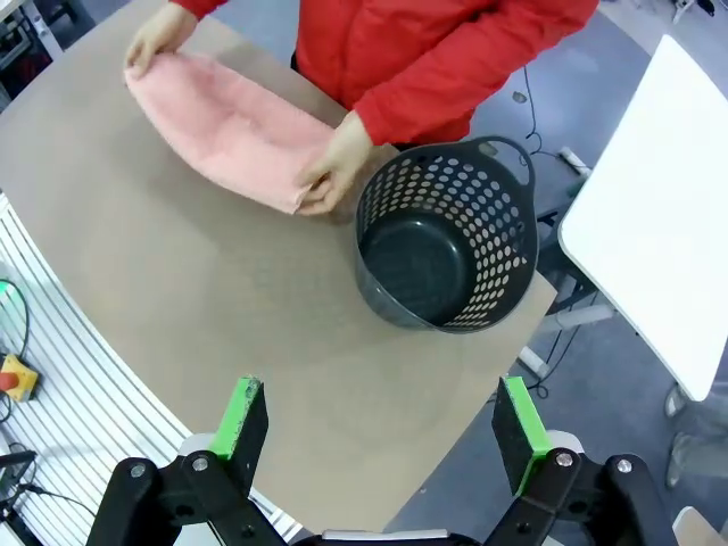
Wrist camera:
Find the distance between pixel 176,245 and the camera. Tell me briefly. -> Around 0.643 meters.
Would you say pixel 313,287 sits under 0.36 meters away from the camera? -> No
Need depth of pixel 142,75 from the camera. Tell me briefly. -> Depth: 0.546 meters.
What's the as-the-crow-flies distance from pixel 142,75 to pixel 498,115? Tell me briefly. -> It's about 1.776 meters.
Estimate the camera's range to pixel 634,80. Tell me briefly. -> 2.203 meters or so.
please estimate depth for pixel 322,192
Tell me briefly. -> 0.589 meters from the camera.
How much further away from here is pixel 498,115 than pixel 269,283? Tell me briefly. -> Just about 1.245 meters.
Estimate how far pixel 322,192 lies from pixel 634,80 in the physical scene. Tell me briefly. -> Around 2.834 meters.
